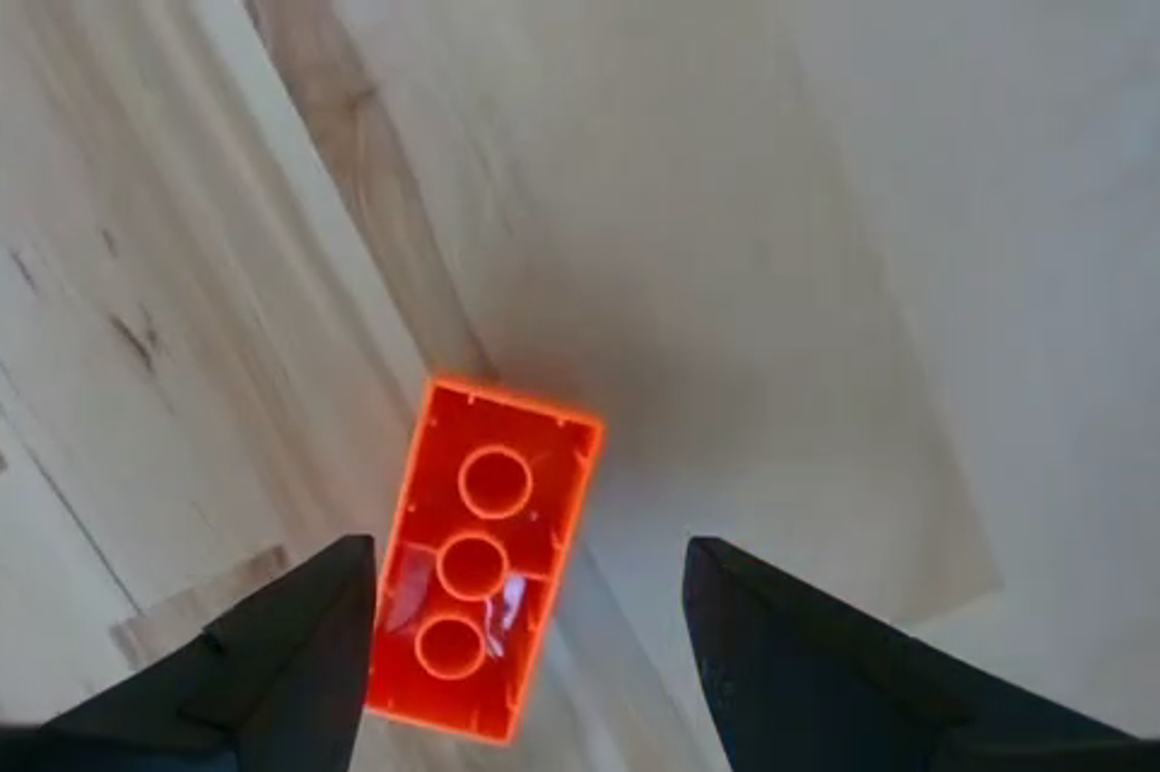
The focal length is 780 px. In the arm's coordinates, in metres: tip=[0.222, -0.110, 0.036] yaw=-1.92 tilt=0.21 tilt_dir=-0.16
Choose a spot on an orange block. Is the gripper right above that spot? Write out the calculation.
Orange block: at (505, 449)
Spot straight below the gripper: (535, 519)
Error right in the picture ≈ -0.006 m
Error up in the picture ≈ 0.013 m
Picture right, in the arm's axes = (cos(yaw), sin(yaw)) = (cos(-1.92), sin(-1.92)) = (-0.342, -0.940)
Picture up, in the arm's axes = (-sin(yaw), cos(yaw)) = (0.940, -0.342)
Move = error right × picture right + error up × picture up = -0.006 × (-0.342, -0.940) + 0.013 × (0.940, -0.342) = (0.014, 0.001) m
New position = tip + move = (0.222, -0.110) + (0.014, 0.001) = (0.236, -0.109) m
Distance to move = √(0.014² + 0.001²) = 0.014 m
Lined up (within 0.02 m)? 0.014 < 0.02, so yes
